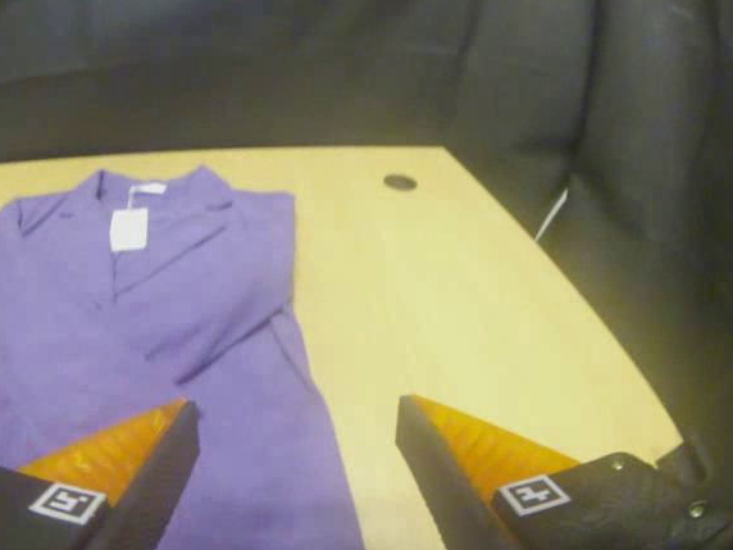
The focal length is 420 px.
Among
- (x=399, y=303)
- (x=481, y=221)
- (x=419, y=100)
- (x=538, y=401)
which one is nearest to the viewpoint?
(x=538, y=401)

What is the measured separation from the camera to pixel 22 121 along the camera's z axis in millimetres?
495

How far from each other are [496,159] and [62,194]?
763mm

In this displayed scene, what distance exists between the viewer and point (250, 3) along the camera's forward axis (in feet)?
1.577

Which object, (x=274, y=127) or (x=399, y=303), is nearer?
(x=399, y=303)

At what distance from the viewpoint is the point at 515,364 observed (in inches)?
13.94

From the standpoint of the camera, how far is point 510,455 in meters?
0.103

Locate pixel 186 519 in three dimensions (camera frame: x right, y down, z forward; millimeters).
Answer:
(-100, 180, 195)

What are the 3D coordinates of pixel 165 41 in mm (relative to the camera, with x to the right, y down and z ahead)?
(-305, -412, 488)

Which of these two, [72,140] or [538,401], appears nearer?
[538,401]

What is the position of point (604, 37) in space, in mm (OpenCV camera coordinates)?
(448, -436, 517)

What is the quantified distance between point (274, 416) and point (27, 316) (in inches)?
9.61

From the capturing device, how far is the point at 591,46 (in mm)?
550

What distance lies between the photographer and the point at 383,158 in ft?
2.280

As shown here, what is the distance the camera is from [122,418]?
0.228 m

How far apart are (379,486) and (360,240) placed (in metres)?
0.315

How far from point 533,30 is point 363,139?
0.404 metres

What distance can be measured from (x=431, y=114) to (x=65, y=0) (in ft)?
2.299

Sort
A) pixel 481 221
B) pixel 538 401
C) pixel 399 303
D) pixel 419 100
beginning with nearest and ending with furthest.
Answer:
pixel 538 401
pixel 399 303
pixel 481 221
pixel 419 100

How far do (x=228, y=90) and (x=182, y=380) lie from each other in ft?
1.763

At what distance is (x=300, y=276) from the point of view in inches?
16.43

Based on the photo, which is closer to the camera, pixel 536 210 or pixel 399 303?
pixel 399 303

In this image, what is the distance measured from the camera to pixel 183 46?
50.3 cm
